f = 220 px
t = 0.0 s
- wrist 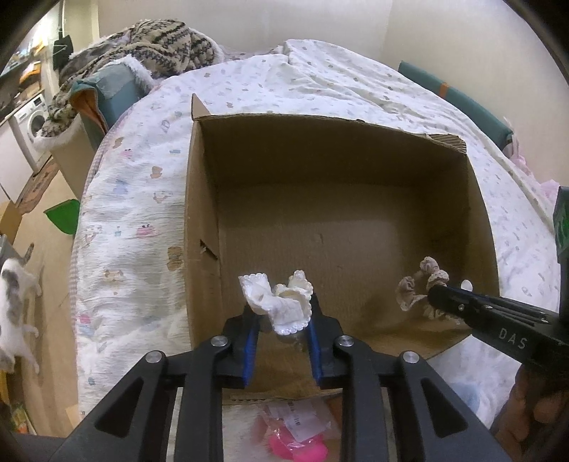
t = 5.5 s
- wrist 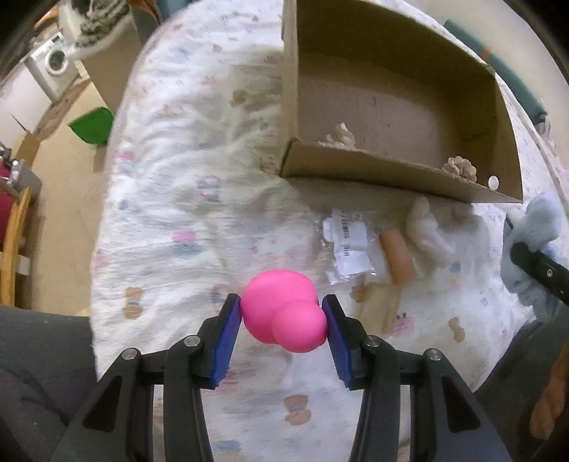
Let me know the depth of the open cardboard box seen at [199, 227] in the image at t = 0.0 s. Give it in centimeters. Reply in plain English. The camera is separated from the open cardboard box seen at [199, 227] in the image at t = 0.0 s by 13.7 centimeters.
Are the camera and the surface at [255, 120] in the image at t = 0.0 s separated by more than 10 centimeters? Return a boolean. true
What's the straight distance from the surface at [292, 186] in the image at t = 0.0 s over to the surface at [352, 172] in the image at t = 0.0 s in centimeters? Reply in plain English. The distance of the surface at [292, 186] in the image at t = 0.0 s from the surface at [352, 172] in the image at t = 0.0 s is about 6.9 centimeters.
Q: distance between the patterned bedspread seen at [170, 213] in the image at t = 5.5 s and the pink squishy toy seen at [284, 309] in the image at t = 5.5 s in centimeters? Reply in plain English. The vector from the patterned bedspread seen at [170, 213] in the image at t = 5.5 s to the pink squishy toy seen at [284, 309] in the image at t = 5.5 s has a length of 13.2 centimeters.
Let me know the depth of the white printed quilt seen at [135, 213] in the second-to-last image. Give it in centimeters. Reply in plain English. The depth of the white printed quilt seen at [135, 213] in the second-to-last image is 23.9 centimeters.
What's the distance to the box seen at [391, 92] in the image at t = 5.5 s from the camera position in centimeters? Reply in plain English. From where the picture was taken, the box seen at [391, 92] in the image at t = 5.5 s is about 20.8 centimeters away.
